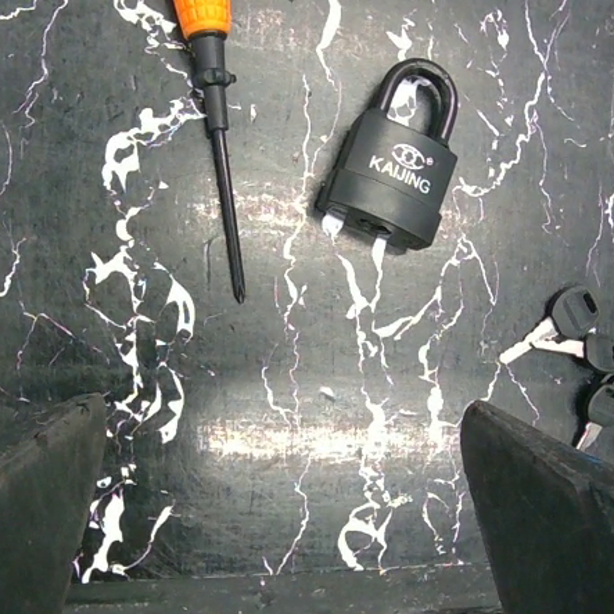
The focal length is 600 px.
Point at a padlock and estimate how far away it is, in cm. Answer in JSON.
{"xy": [384, 190], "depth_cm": 27.4}
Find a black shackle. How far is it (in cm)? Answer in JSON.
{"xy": [420, 68], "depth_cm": 29.1}
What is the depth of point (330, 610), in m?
0.315
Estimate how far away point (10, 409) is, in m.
0.278
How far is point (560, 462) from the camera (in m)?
0.100
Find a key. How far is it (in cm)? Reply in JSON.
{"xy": [571, 312], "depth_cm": 32.2}
